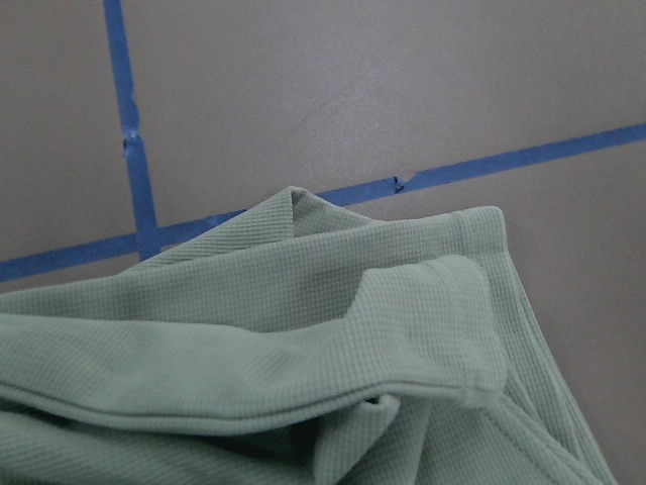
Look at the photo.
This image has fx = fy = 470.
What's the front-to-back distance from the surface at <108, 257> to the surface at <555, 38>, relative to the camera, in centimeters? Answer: 6.7 cm
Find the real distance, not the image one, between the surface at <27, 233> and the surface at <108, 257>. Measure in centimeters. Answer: 4.1 cm
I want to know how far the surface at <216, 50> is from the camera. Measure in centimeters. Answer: 26.6 cm
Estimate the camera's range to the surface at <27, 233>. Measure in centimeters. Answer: 21.9 cm
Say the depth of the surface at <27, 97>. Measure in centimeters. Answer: 24.8 cm
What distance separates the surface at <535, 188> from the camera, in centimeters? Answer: 24.3 cm
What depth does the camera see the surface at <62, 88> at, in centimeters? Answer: 25.1 cm
